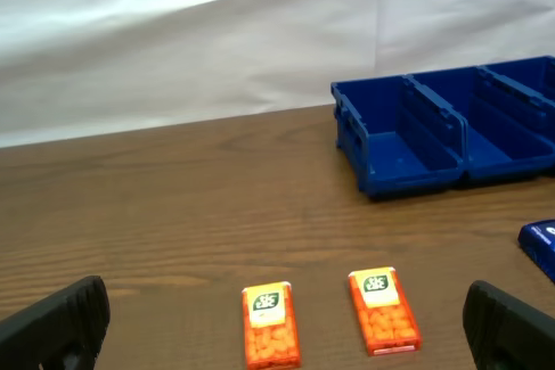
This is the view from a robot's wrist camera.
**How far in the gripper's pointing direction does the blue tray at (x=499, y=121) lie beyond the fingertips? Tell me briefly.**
Roughly 36.4 centimetres.

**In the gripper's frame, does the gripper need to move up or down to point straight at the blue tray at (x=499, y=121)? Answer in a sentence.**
It's down in the gripper's frame.

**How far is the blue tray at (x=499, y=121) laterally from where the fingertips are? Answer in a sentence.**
I'd say 24.3 centimetres to the right.

